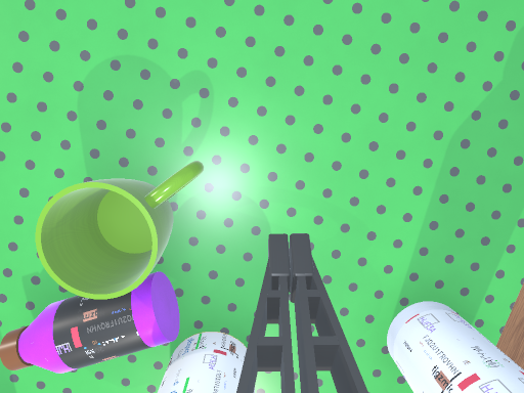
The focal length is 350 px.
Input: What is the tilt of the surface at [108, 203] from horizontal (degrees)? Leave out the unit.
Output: 1
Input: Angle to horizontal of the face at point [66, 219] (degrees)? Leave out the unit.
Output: 86
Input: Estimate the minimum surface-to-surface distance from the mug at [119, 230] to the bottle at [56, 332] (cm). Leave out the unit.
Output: 0.7
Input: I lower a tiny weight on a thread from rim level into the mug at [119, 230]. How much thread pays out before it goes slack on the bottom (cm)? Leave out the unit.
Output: 6.5
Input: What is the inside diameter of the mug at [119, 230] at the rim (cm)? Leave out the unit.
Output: 6.8
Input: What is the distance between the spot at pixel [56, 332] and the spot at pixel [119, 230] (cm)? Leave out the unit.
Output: 8.2
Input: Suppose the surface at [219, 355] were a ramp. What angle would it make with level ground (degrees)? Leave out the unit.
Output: 90
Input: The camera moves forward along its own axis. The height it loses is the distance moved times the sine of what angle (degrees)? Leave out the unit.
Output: 81
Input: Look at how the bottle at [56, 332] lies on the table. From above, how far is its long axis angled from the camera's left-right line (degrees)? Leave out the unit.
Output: 17
